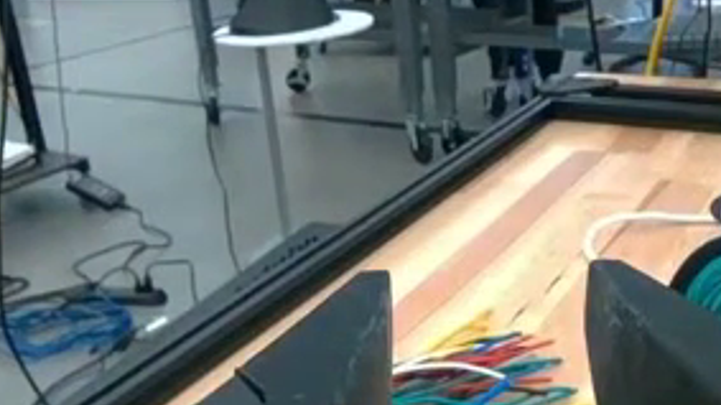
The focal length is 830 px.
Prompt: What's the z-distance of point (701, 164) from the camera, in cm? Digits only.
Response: 65.1

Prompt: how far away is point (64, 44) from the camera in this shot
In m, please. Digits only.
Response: 5.175

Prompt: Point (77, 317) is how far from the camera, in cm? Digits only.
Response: 212.9

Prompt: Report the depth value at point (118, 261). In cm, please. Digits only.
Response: 244.1

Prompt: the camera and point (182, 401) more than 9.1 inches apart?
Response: yep

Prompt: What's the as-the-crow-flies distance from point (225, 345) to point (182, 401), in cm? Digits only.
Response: 4.5

